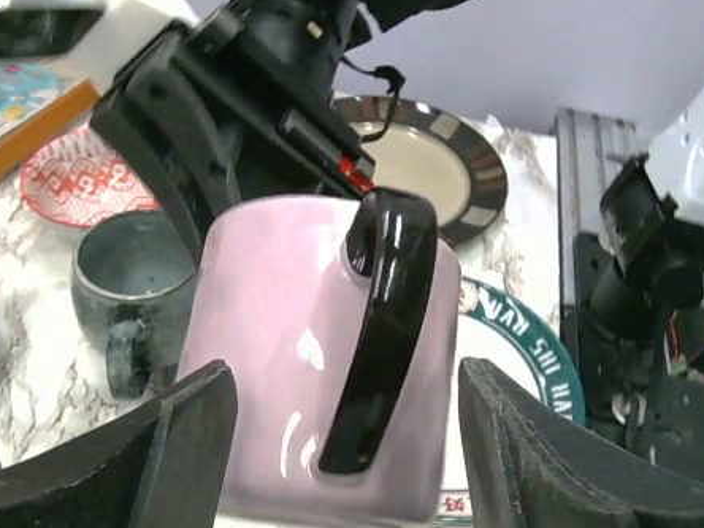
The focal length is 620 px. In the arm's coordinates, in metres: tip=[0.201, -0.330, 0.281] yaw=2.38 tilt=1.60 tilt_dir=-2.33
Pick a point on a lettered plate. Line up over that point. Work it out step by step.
Lettered plate: at (501, 330)
Where the gripper would land: (345, 372)
Error right in the image ≈ 0.133 m
Error up in the image ≈ 0.215 m
Image right, in the arm's axes = (cos(yaw), sin(yaw)) = (cos(2.38), sin(2.38)) = (-0.724, 0.690)
Image up, in the arm's axes = (-sin(yaw), cos(yaw)) = (-0.690, -0.724)
Move = error right × image right + error up × image up = 0.133 × (-0.724, 0.690) + 0.215 × (-0.690, -0.724) = (-0.245, -0.064) m
Target = tip + move = (0.201, -0.330) + (-0.245, -0.064) = (-0.044, -0.394) m
Length of the move = √((-0.245)² + (-0.064)²) = 0.253 m
Lined up before the move (within 0.02 m)? 0.253 ≥ 0.02, so no
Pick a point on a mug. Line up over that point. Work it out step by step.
Mug: at (127, 248)
Where the gripper would land: (345, 372)
Error right in the image ≈ -0.143 m
Error up in the image ≈ 0.223 m
Image right, in the arm's axes = (cos(yaw), sin(yaw)) = (cos(2.38), sin(2.38)) = (-0.724, 0.690)
Image up, in the arm's axes = (-sin(yaw), cos(yaw)) = (-0.690, -0.724)
Move = error right × image right + error up × image up = -0.143 × (-0.724, 0.690) + 0.223 × (-0.690, -0.724) = (-0.050, -0.260) m
Target = tip + move = (0.201, -0.330) + (-0.050, -0.260) = (0.151, -0.590) m
Length of the move = √((-0.050)² + (-0.260)²) = 0.265 m
Lined up before the move (within 0.02 m)? 0.265 ≥ 0.02, so no
